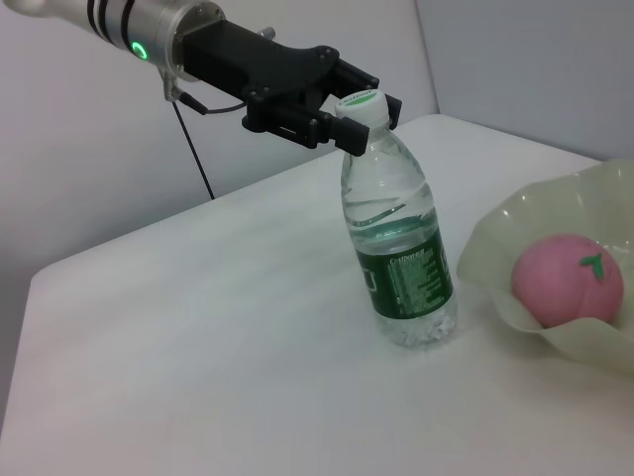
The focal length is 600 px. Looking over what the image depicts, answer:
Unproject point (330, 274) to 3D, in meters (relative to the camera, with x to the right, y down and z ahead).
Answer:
(0.006, 0.033, 0.558)

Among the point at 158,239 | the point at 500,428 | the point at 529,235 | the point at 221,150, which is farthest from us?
the point at 221,150

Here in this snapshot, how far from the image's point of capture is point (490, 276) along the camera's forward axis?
0.409m

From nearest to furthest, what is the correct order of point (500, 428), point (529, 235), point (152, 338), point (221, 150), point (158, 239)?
point (500, 428) < point (529, 235) < point (152, 338) < point (158, 239) < point (221, 150)

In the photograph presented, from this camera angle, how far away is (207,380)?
1.536 ft

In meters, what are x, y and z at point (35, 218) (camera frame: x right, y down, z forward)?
(-0.375, -0.027, 0.788)

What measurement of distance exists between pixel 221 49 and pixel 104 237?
0.511m

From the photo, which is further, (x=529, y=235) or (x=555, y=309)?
(x=529, y=235)

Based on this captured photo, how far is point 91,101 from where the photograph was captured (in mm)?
764

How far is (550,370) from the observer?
377 mm

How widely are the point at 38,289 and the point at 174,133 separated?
263mm

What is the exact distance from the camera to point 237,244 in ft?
2.208

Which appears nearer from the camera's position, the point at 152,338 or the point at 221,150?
the point at 152,338

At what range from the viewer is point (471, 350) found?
413 millimetres

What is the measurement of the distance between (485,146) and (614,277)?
0.374 meters

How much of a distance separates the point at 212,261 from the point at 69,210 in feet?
0.876

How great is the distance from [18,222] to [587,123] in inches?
27.12

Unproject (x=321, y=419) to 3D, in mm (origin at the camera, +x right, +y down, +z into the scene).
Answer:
(-1, 118, 394)

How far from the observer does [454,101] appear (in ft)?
2.727

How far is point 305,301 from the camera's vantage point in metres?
0.528

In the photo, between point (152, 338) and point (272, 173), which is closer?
point (152, 338)

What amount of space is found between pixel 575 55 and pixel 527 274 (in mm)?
305

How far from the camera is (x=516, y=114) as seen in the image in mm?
711
